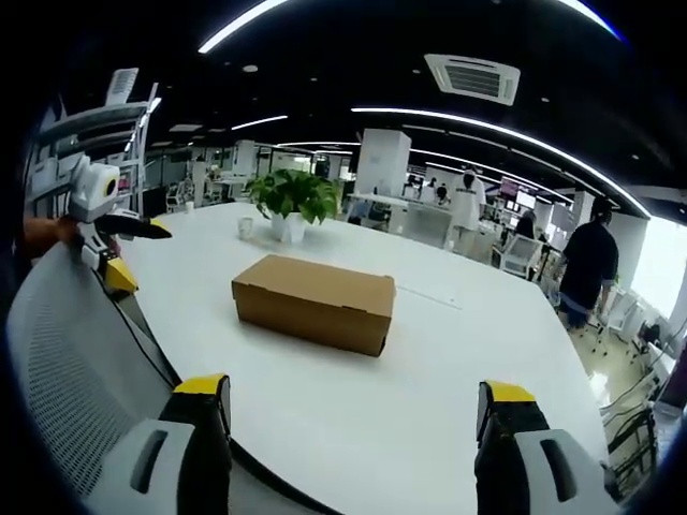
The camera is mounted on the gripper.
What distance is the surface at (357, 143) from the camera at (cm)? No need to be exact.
About 527 cm
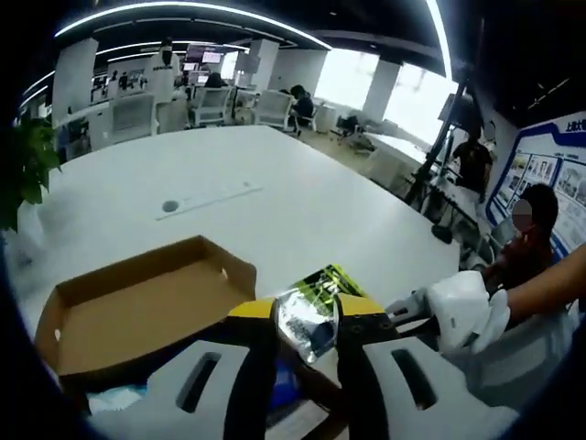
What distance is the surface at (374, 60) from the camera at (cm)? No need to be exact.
About 354 cm
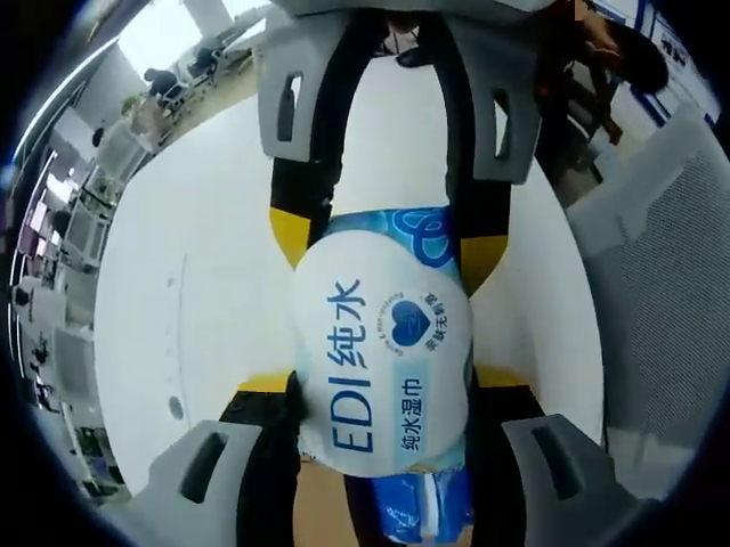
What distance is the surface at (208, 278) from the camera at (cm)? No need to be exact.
About 29 cm
